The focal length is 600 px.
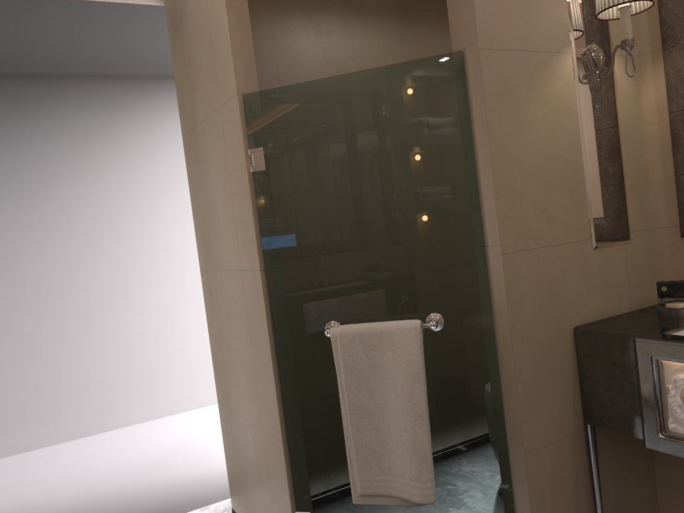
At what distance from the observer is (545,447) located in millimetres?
1944

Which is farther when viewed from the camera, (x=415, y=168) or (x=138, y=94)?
(x=415, y=168)

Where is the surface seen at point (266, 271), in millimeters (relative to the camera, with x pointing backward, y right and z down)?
(-5160, -652, 128)

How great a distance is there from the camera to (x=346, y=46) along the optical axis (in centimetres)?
308

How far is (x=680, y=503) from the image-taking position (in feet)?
7.00

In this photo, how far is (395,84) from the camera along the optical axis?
17.9 feet

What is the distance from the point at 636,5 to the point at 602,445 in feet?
4.94

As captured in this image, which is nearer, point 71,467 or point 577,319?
point 577,319

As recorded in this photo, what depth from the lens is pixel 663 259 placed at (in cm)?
222

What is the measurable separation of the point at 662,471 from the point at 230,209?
189 centimetres

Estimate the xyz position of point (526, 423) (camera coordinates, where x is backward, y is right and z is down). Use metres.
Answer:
(-1.91, 0.59, 0.53)

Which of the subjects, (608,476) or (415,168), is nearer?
(608,476)

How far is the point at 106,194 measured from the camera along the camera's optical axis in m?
4.50

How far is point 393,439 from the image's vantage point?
196 centimetres

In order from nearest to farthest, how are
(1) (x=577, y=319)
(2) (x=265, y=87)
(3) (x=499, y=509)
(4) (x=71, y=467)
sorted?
1. (1) (x=577, y=319)
2. (2) (x=265, y=87)
3. (4) (x=71, y=467)
4. (3) (x=499, y=509)

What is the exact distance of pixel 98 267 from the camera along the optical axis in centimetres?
446

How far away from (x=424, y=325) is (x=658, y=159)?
1096mm

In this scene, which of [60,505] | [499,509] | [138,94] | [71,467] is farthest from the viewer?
[138,94]

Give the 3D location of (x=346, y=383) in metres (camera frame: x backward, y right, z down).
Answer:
(-2.00, 0.02, 0.42)

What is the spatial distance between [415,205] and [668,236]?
3.19 m

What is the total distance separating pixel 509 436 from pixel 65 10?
10.2 ft

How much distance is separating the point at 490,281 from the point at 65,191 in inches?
139

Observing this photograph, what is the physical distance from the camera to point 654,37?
2144mm
